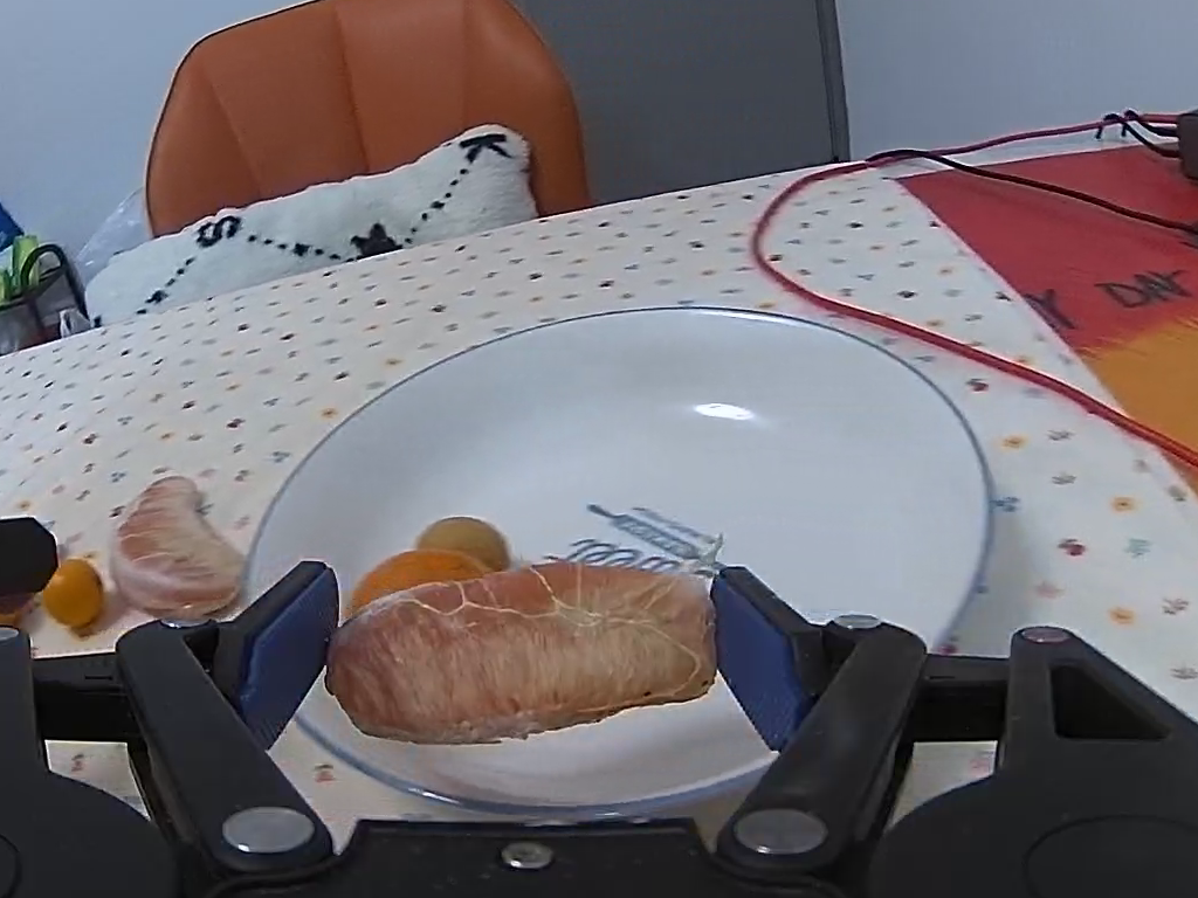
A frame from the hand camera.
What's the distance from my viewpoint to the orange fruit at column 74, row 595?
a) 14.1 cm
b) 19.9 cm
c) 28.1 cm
c
